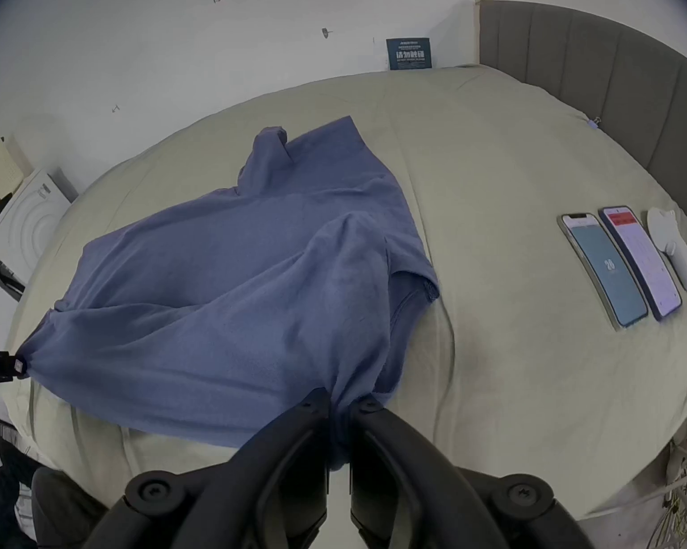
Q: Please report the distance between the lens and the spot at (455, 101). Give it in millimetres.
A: 409 millimetres
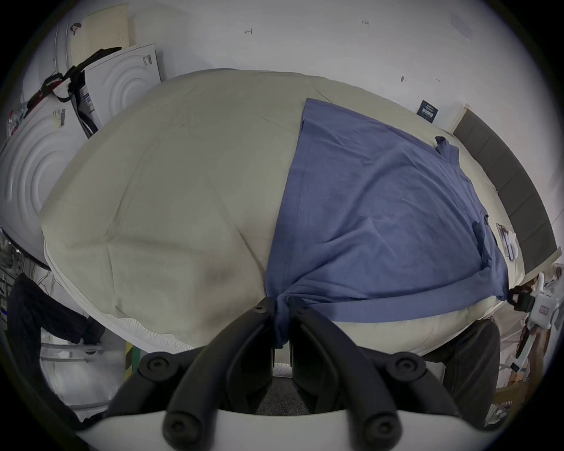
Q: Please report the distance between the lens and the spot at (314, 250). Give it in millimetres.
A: 157 millimetres
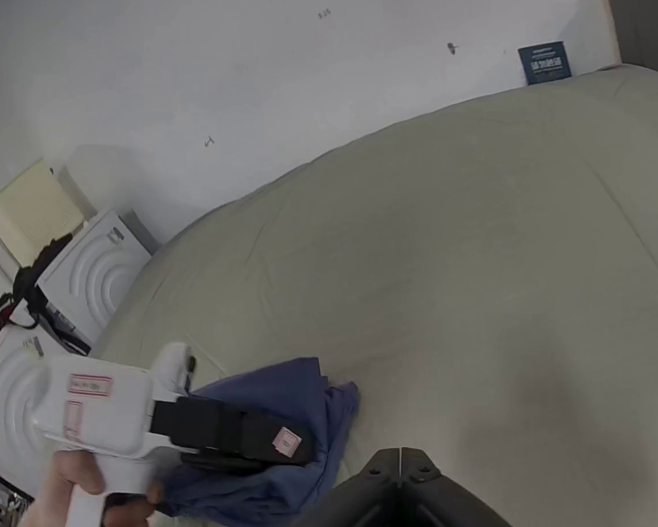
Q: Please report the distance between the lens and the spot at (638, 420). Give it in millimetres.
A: 128 millimetres
